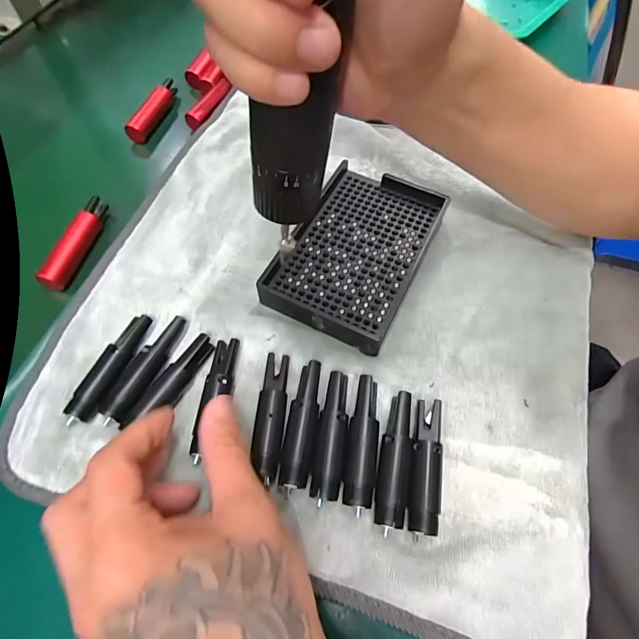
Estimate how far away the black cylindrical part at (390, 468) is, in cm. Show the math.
Edge pixels: (400, 391), (388, 529)
Real span: about 7.7 cm
Span in the image = sqrt((400 - 388)^2 + (529 - 391)^2) = 139 px
Focal length: about 390 px
Distance = focal length * real span / span in the image = 390 * 7.7 / 139 = 21.6 cm
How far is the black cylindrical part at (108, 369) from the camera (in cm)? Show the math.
Edge pixels: (142, 315), (70, 425)
Real span: about 8.0 cm
Span in the image = sqrt((142 - 70)^2 + (425 - 315)^2) = 131 px
Distance = focal length * real span / span in the image = 390 * 8.0 / 131 = 23.8 cm
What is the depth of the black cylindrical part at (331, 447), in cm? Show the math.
Edge pixels: (337, 371), (320, 505)
Real span: about 7.7 cm
Span in the image = sqrt((337 - 320)^2 + (505 - 371)^2) = 135 px
Distance = focal length * real span / span in the image = 390 * 7.7 / 135 = 22.2 cm
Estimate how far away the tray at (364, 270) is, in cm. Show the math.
Edge pixels: (386, 173), (312, 328)
Real span: about 12.5 cm
Span in the image = sqrt((386 - 312)^2 + (328 - 173)^2) = 172 px
Distance = focal length * real span / span in the image = 390 * 12.5 / 172 = 28.3 cm
